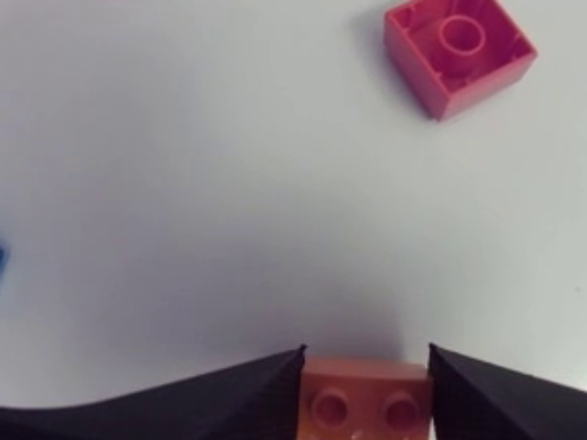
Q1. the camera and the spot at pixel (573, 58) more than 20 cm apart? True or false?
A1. False

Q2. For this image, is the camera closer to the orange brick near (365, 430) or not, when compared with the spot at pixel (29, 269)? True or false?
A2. True

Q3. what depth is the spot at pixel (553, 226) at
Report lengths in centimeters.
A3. 12.3 cm

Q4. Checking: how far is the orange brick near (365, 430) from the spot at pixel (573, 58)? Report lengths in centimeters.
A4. 13.3 cm

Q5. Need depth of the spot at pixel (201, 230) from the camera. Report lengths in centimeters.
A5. 14.1 cm

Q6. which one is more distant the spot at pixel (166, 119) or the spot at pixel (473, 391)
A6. The spot at pixel (166, 119)

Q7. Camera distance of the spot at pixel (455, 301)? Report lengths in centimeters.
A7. 12.5 cm

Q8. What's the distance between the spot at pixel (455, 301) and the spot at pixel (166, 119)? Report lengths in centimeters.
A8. 10.7 cm

